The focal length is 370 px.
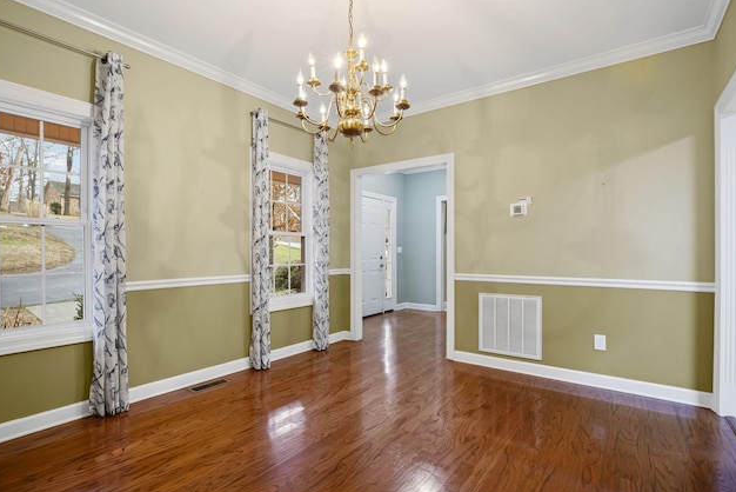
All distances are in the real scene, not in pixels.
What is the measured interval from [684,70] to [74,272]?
5144 millimetres

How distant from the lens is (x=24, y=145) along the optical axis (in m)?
2.65

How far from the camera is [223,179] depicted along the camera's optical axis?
3.76 metres

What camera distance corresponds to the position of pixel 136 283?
3.09 metres

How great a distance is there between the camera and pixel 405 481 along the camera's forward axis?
2.02m

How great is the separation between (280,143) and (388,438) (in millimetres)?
3298

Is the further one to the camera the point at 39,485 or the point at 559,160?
the point at 559,160

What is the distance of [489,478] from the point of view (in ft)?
6.77

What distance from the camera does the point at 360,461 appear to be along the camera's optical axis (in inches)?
87.2

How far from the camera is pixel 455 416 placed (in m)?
2.82

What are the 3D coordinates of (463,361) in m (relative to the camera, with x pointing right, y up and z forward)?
(1.07, -1.29, 4.16)

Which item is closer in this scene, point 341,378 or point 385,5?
point 385,5

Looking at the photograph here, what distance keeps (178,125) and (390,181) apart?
445 cm

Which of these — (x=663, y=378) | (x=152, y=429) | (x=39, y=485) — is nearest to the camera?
(x=39, y=485)

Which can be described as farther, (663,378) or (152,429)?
(663,378)

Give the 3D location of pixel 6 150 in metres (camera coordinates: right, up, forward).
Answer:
(-2.50, 0.66, 2.57)

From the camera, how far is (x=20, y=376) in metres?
2.52

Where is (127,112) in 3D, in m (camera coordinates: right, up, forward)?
(-1.97, 1.09, 3.06)

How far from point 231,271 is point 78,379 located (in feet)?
4.87

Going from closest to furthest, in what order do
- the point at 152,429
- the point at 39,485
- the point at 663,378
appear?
1. the point at 39,485
2. the point at 152,429
3. the point at 663,378

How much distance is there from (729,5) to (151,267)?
4.76 metres

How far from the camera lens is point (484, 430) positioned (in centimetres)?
260

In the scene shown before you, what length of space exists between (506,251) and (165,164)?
3.41 m
